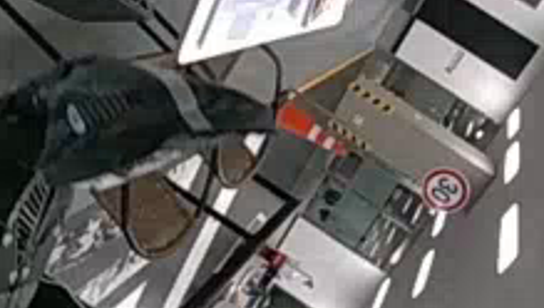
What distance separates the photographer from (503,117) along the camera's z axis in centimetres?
880.6

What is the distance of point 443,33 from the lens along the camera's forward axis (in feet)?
28.413

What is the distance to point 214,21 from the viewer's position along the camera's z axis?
45.89 inches

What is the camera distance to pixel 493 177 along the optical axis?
24.951 ft

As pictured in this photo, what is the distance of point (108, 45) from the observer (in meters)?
2.164

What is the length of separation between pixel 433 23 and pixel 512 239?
14.800ft

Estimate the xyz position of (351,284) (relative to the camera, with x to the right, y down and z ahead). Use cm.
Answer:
(150.5, 244.0, 989.8)

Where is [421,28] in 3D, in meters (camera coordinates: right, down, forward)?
(2.502, -2.102, 8.775)

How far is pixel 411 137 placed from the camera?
772.4cm

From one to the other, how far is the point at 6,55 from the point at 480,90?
826.0 cm

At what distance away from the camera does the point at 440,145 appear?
25.156 ft

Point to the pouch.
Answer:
[127,120]

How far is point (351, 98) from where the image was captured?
769.2 cm
